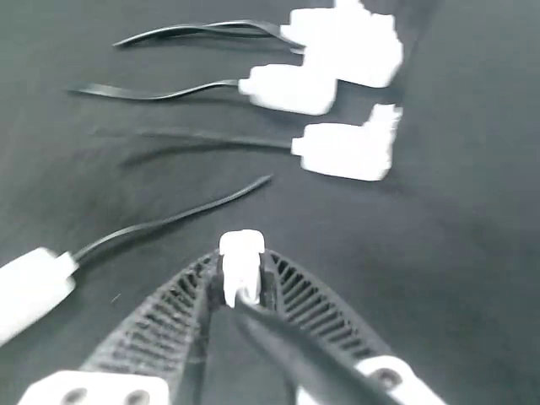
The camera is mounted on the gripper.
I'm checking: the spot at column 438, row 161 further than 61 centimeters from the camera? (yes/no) no
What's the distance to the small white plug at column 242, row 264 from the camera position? 12.3 centimeters
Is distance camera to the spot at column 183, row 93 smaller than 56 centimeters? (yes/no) yes
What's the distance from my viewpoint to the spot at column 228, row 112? 25.7 centimeters
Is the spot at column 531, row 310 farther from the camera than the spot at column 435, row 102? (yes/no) no
